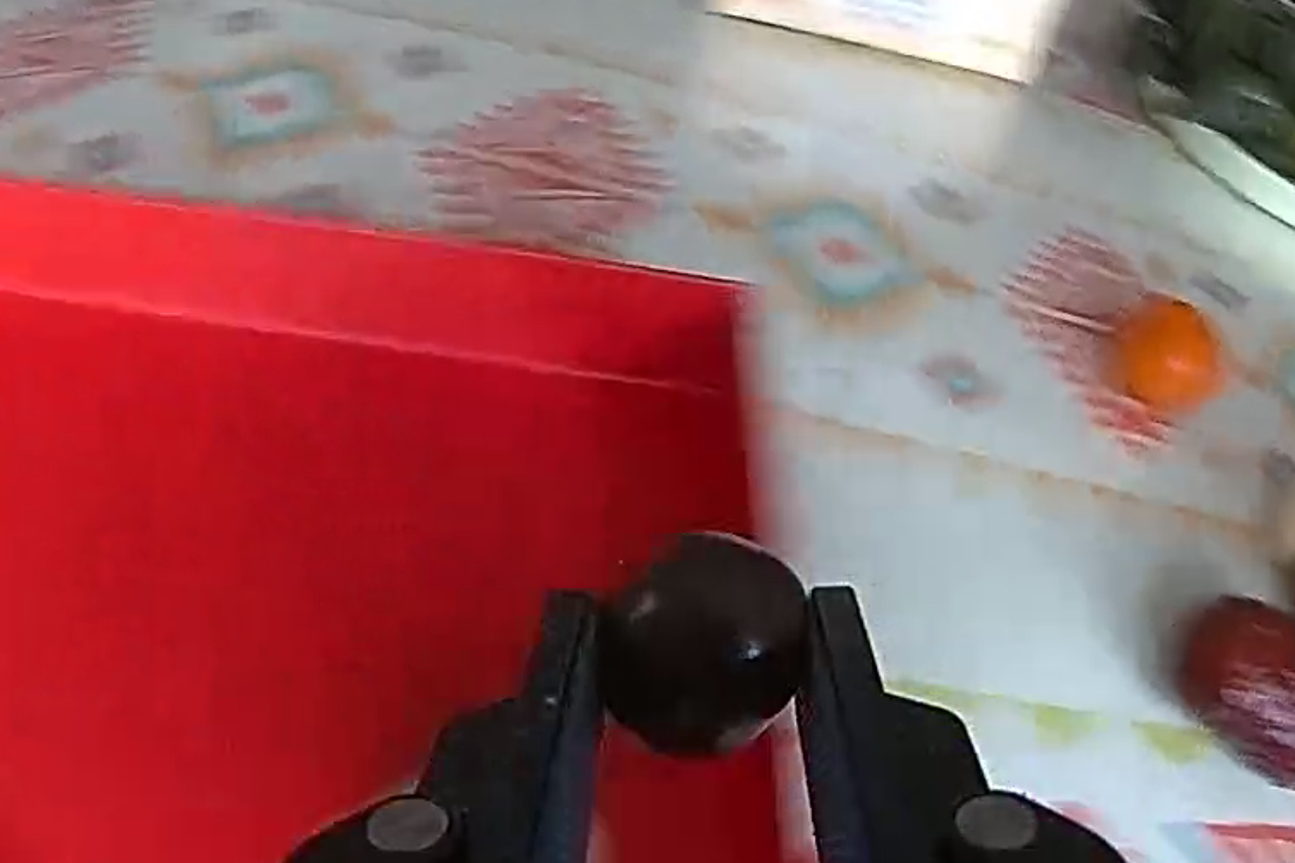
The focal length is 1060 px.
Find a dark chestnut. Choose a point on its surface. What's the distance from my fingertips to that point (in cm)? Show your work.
Where the fingertips would meet: pixel (700, 619), depth ≈ 13.1 cm
Dark chestnut: pixel (709, 631), depth ≈ 11.7 cm
Forward = object depth − fingertip depth = 11.7 − 13.1 = -1.4 cm
Right of the fingertips ≈ 0.1 cm
Down from the fingertips ≈ -0.2 cm
Total distance = √(forward² + right² + down²) = √((-1.4)² + 0.1² + (-0.2)²) = 1.4 cm
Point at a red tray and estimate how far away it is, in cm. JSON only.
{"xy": [61, 532], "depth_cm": 18.4}
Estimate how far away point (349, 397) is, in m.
0.228
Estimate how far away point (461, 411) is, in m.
0.233
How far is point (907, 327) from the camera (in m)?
0.298
